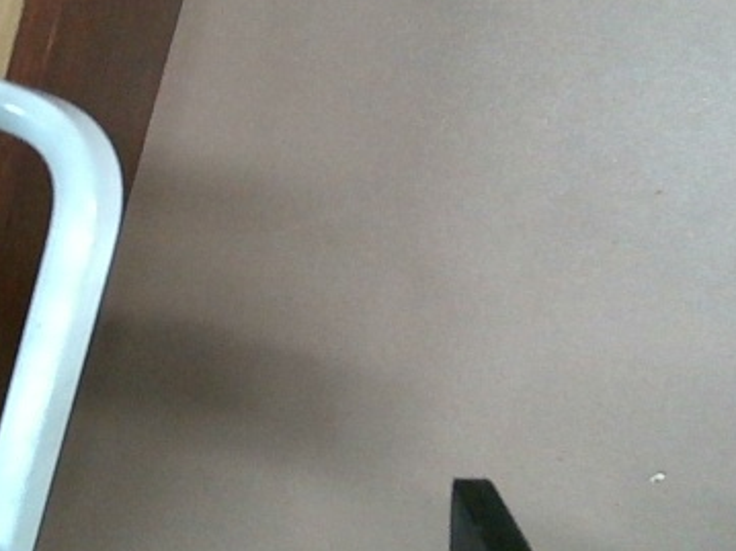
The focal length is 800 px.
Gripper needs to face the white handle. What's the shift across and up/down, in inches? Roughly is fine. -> Left: 1 in, up: 3 in.
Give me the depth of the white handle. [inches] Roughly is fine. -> 5 in.
